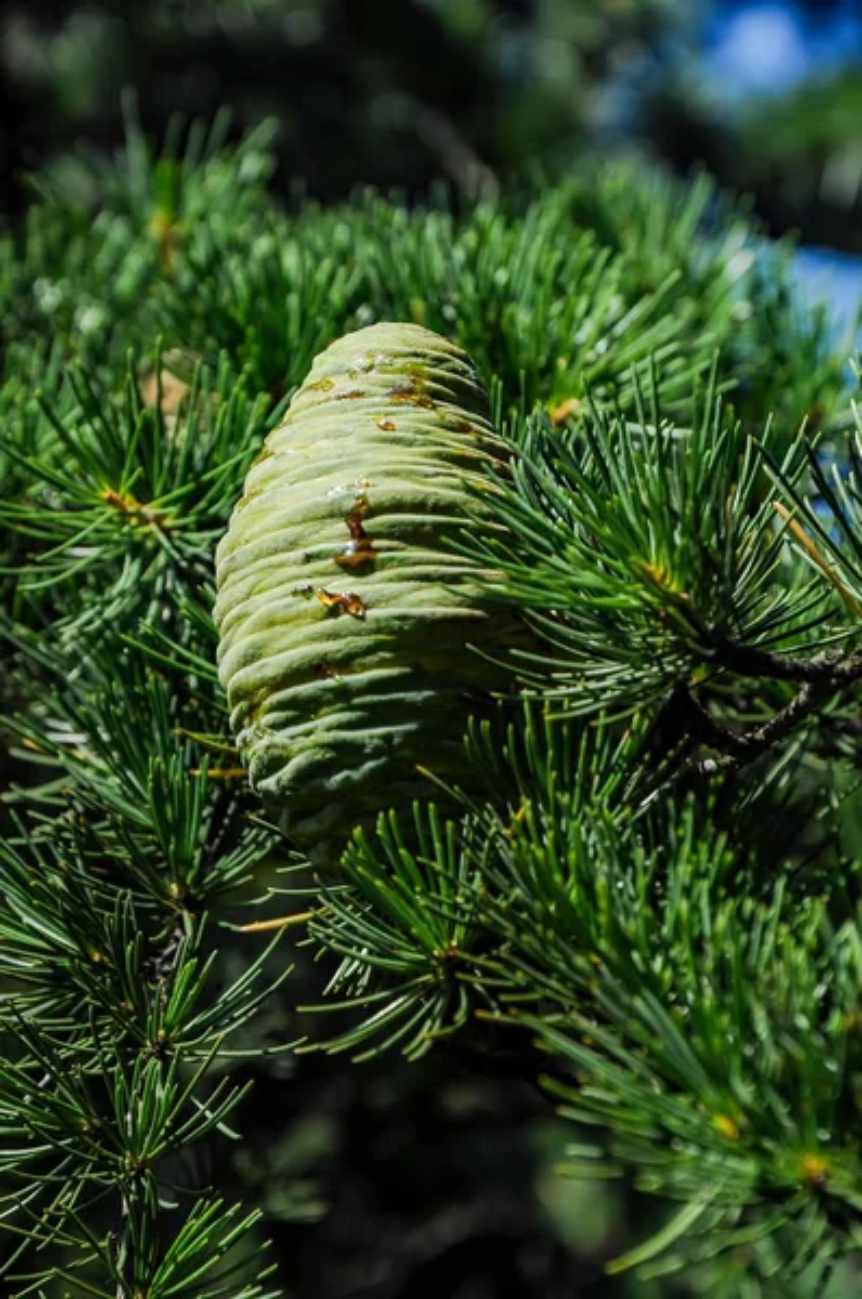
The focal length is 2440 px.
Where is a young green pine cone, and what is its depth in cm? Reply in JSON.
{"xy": [362, 587], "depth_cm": 39.1}
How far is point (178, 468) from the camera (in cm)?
46.7
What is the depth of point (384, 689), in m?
0.389
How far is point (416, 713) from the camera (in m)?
0.389
